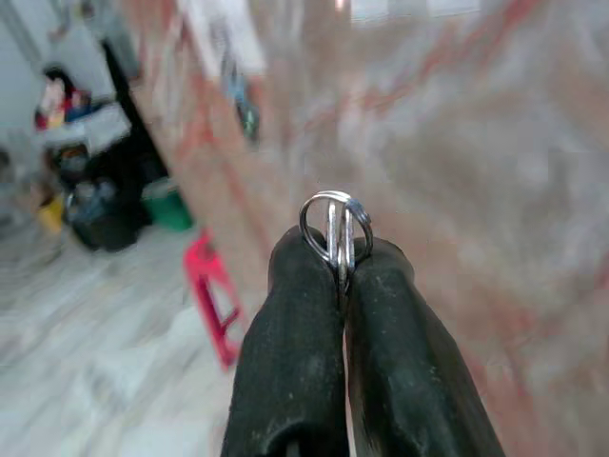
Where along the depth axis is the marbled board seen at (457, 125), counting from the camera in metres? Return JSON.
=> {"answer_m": 0.292}
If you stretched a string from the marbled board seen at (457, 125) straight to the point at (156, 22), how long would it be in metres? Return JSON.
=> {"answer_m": 0.397}
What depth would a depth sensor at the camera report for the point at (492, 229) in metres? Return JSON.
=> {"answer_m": 0.315}
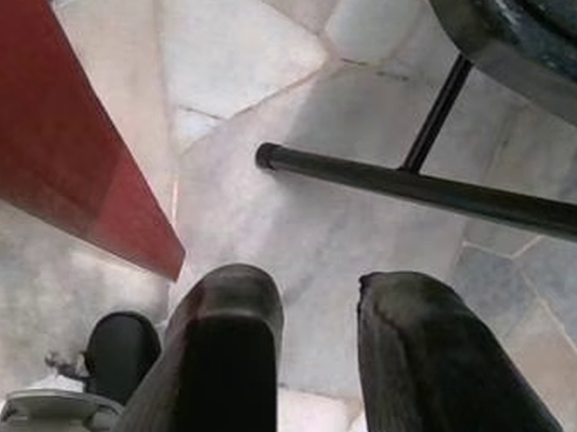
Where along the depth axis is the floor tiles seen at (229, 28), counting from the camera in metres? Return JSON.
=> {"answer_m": 0.663}
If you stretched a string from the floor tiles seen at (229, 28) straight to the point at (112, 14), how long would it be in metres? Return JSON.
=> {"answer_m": 0.111}
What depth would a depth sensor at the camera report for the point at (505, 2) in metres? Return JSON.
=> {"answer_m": 0.253}
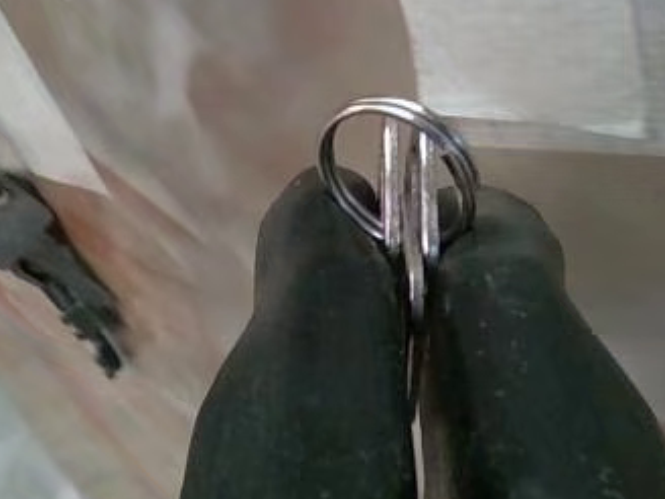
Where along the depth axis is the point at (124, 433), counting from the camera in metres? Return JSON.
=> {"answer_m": 0.352}
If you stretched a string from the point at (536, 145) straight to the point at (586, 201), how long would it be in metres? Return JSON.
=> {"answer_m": 0.011}
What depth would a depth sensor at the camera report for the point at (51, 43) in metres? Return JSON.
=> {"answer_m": 0.185}
